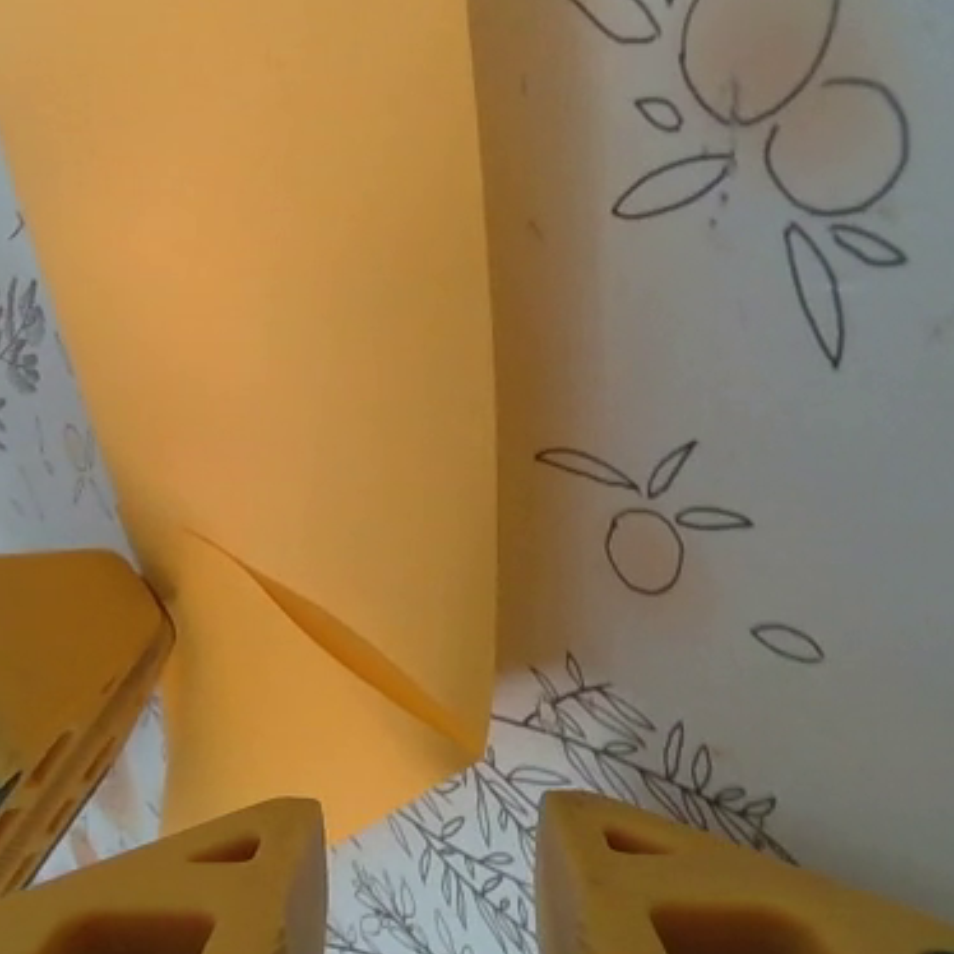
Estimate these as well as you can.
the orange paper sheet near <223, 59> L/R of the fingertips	left
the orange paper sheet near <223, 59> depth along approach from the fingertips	0.054 meters
